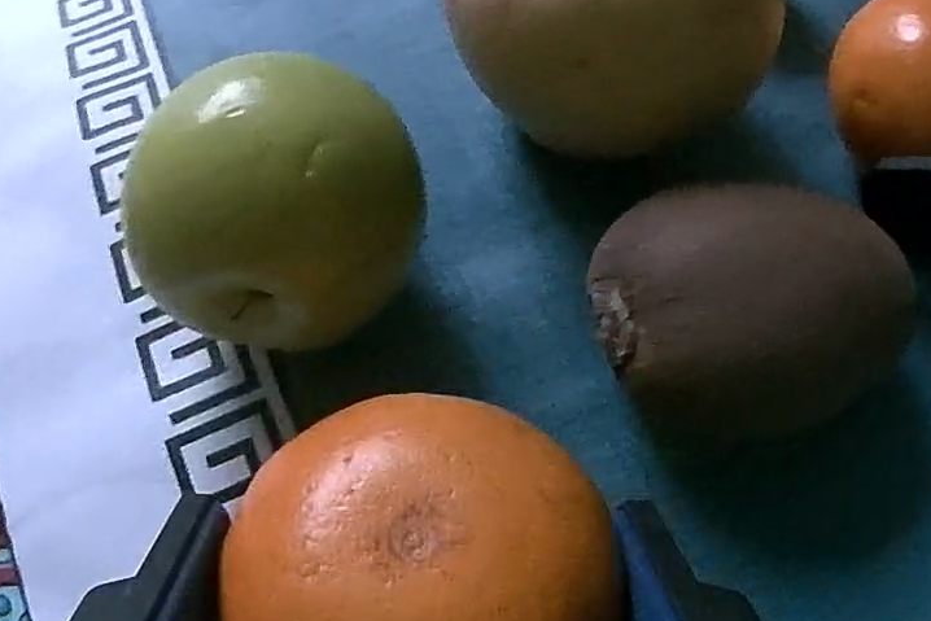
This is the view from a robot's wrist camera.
**Question:** Is the green apple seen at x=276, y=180 narrow enough to be grasped by fingers that can open only to 2 cm? Return JSON.
**Answer:** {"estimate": false}

**Question:** quick one: does the kiwi move right or left to get to the small orange seen at x=420, y=560? Return JSON.
**Answer:** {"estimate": "left"}

**Question:** Left or right: in which direction does the green apple need to move to be horizontally centred, with the camera kept still? Return JSON.
**Answer:** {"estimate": "right"}

**Question:** If someone slid the kiwi over to the small orange seen at x=420, y=560, would it travel up or down in the frame? Return JSON.
**Answer:** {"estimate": "down"}

**Question:** In the photo, compared with the small orange seen at x=420, y=560, is the green apple down or up? Return JSON.
**Answer:** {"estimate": "up"}

